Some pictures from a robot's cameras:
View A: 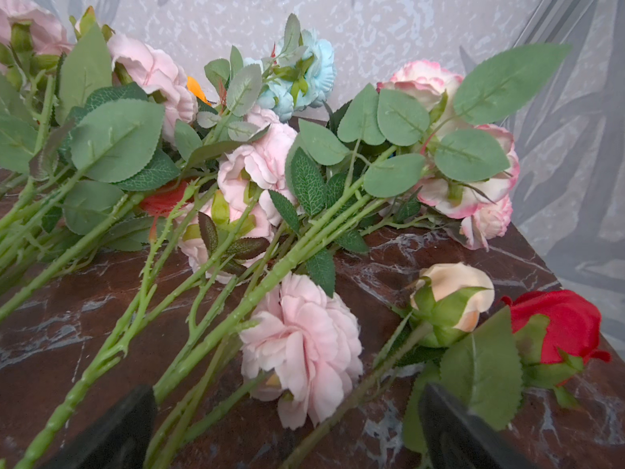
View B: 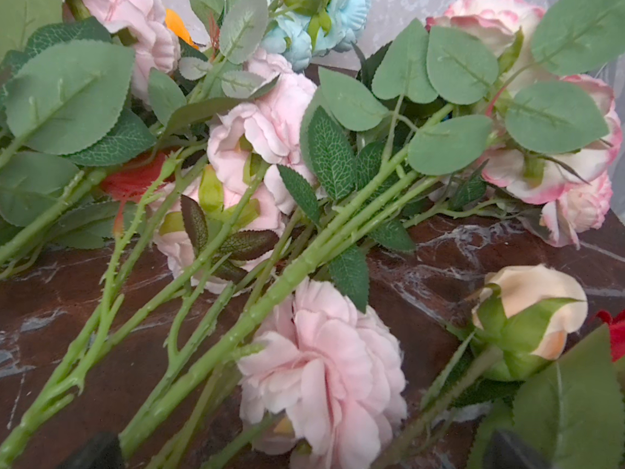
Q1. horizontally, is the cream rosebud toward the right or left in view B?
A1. Right

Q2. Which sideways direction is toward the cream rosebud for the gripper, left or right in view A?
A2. Right

